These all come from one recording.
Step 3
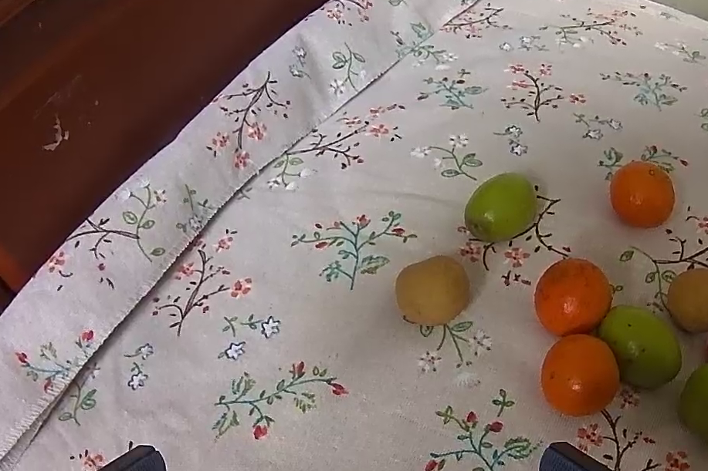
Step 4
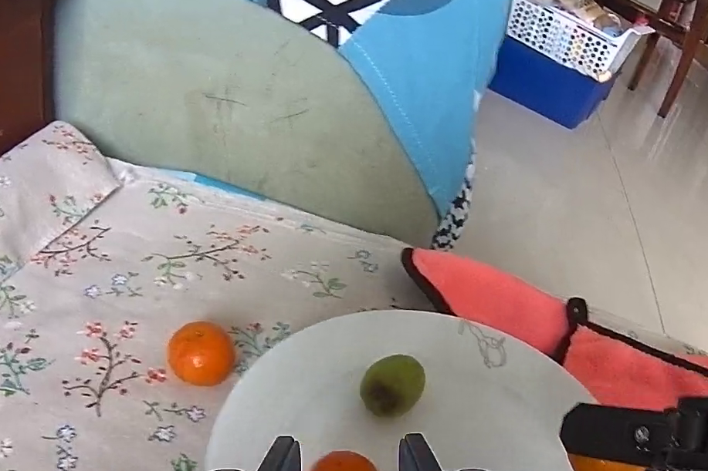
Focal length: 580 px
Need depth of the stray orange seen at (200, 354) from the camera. 26.3 cm.
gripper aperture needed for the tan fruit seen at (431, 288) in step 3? 3.1 cm.
